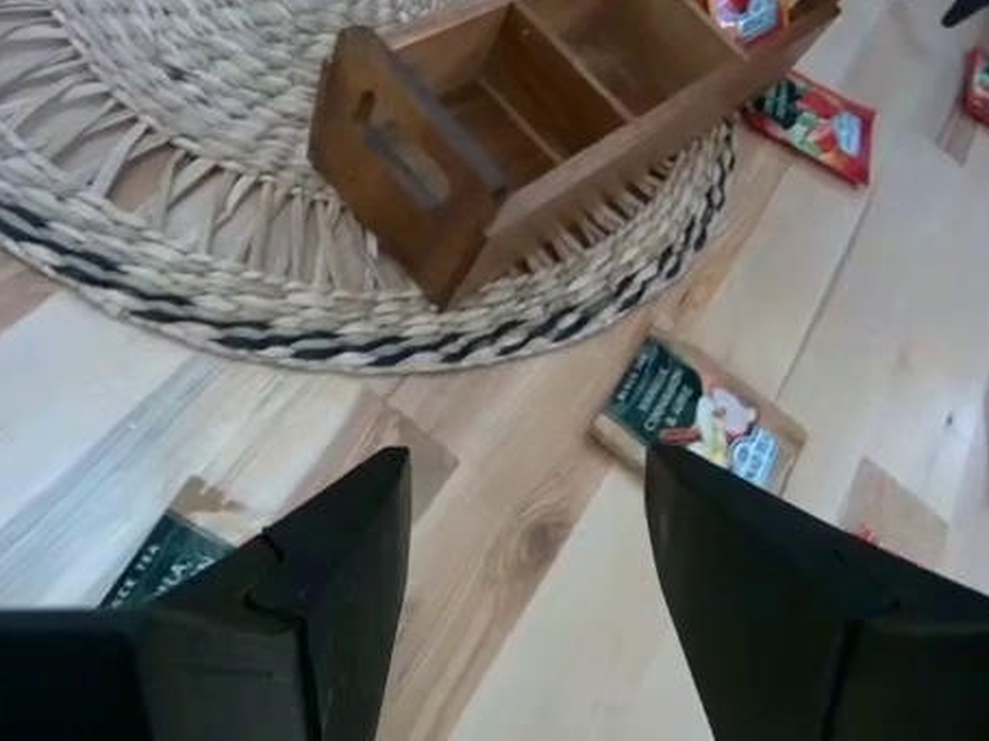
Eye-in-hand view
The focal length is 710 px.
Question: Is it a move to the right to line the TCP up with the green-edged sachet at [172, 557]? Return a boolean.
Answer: False

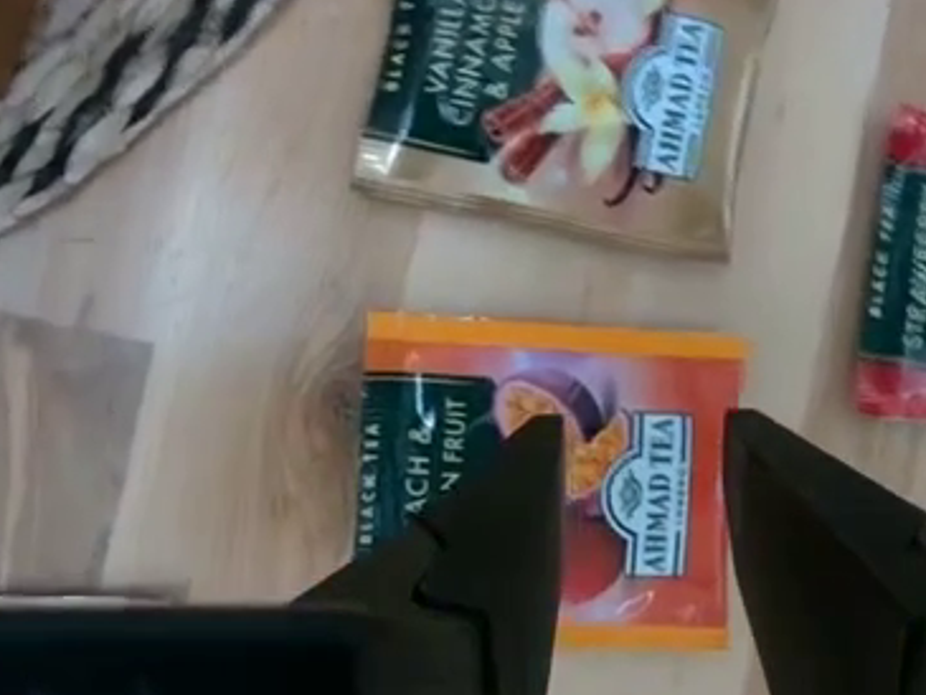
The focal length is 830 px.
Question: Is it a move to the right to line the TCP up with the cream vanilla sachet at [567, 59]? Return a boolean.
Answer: False

